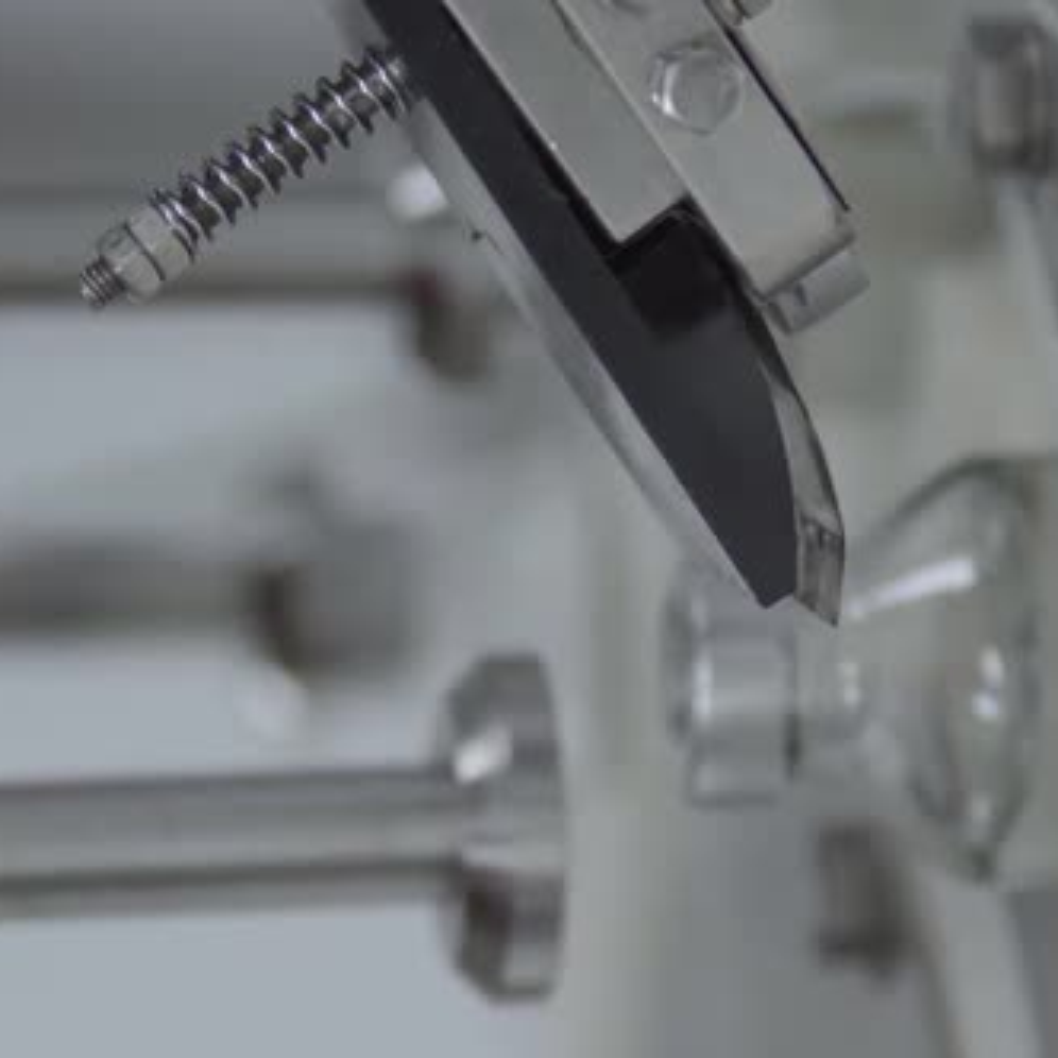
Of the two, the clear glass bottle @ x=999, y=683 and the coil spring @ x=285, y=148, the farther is the clear glass bottle.
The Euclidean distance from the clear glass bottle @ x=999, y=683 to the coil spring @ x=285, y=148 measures 4.2 inches.
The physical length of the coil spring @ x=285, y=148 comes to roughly 0.9 inches.
